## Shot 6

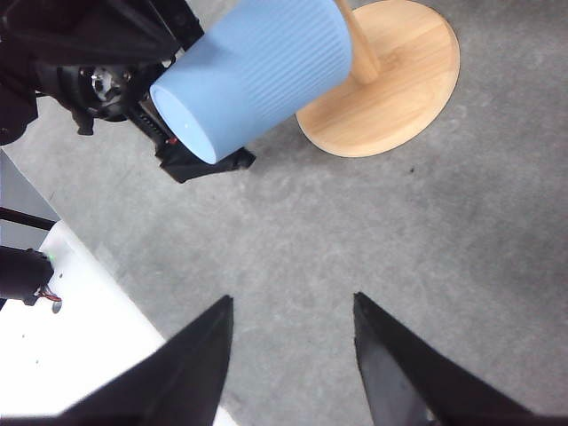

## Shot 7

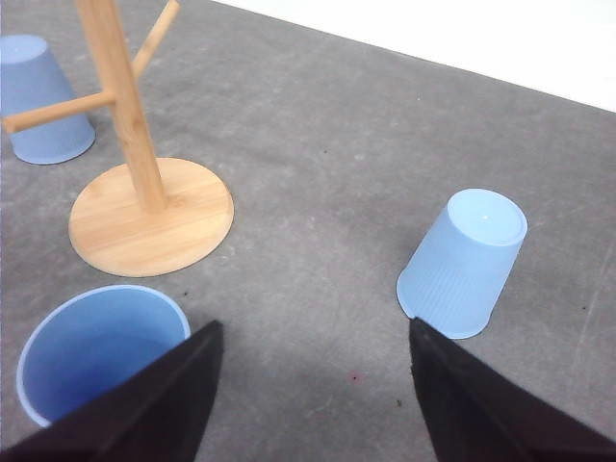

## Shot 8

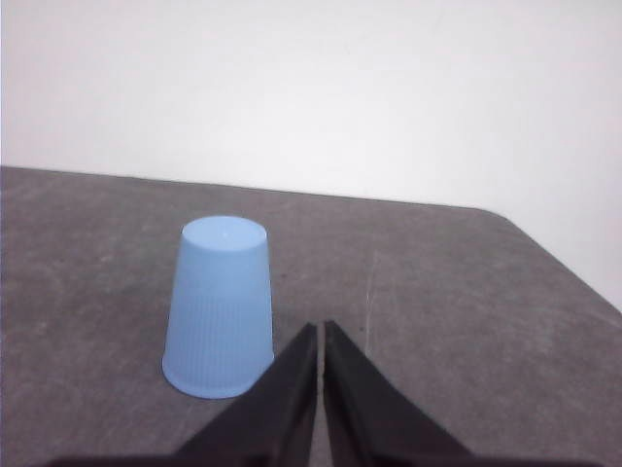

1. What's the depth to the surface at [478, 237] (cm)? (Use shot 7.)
30.0 cm
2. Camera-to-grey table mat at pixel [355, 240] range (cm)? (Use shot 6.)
33.0 cm
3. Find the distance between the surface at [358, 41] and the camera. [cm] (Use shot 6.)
30.7 cm
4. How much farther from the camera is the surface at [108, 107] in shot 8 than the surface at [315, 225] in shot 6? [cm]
32.4 cm
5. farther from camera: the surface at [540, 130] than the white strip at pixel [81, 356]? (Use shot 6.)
nope
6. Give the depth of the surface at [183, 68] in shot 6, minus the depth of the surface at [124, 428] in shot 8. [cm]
-6.0 cm
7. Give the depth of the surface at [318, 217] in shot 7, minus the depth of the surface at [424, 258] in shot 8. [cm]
-11.1 cm
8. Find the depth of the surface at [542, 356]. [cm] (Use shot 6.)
24.9 cm
